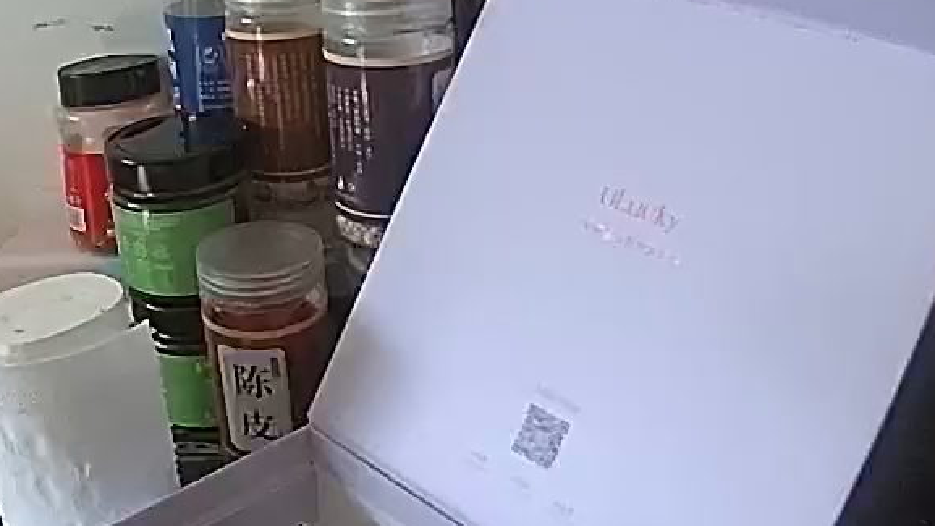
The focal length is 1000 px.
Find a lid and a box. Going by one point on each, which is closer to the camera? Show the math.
Lid: pixel (160, 157), depth ≈ 46.2 cm
Box: pixel (655, 274), depth ≈ 33.8 cm
Compare the depths: 33.8 < 46.2
Closer to the camera: box
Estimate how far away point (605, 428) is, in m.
0.341
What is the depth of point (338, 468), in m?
0.429
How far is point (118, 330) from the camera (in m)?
0.388
